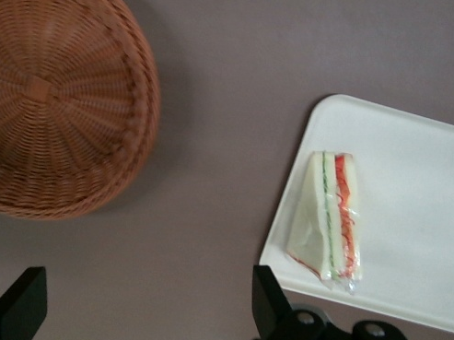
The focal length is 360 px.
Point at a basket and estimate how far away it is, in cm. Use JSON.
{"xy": [28, 80], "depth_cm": 41.9}
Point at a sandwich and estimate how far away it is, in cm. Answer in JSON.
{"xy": [329, 218], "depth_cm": 40.1}
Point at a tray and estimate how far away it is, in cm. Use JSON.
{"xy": [428, 218], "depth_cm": 45.2}
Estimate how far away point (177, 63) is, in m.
0.42
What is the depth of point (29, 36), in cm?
40.5
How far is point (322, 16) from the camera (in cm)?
40.3
